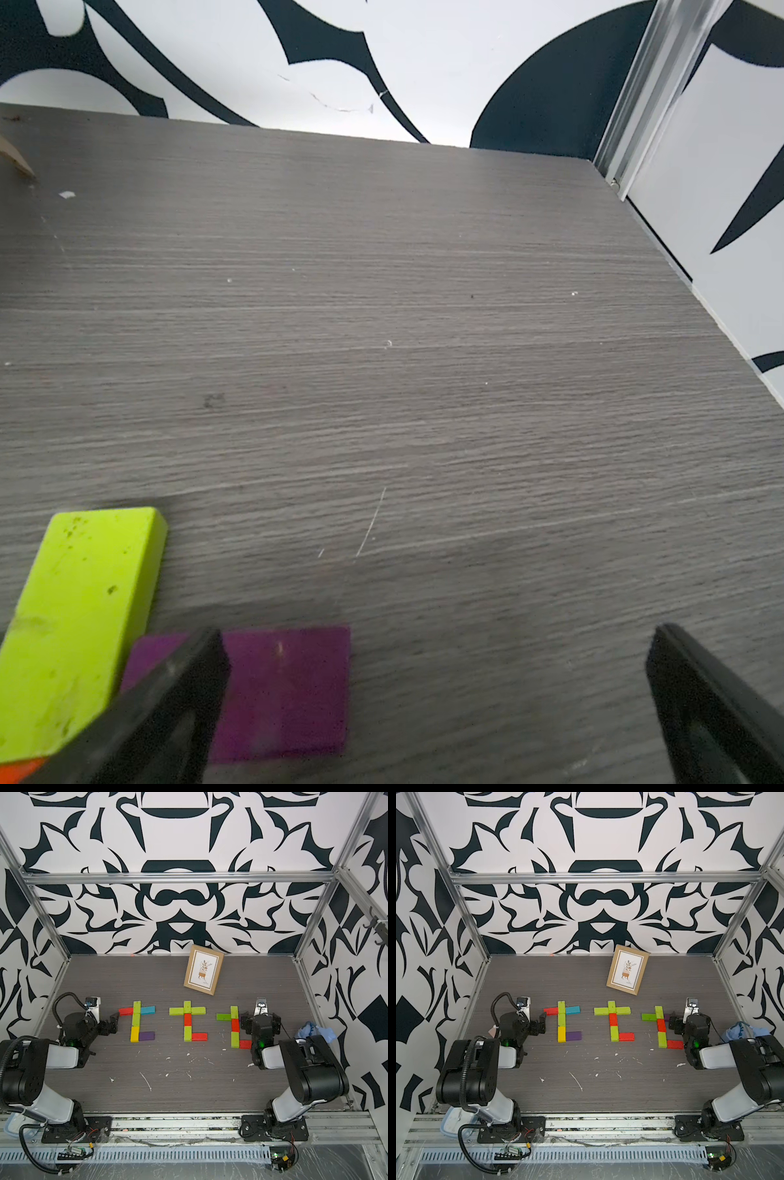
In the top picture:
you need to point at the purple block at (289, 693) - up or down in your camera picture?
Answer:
down
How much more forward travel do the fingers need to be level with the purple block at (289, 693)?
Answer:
0.011 m
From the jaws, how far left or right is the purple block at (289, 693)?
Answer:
left 0.044 m
